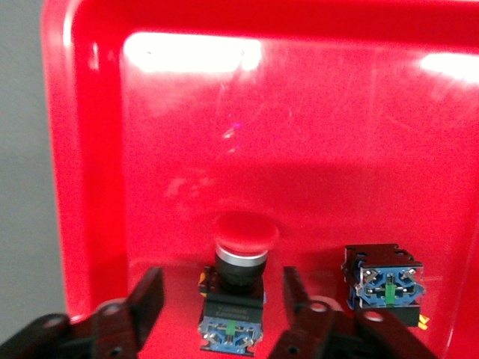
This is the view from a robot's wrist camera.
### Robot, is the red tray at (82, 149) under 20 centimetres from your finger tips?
yes

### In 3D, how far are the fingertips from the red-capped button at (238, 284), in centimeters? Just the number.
1.1

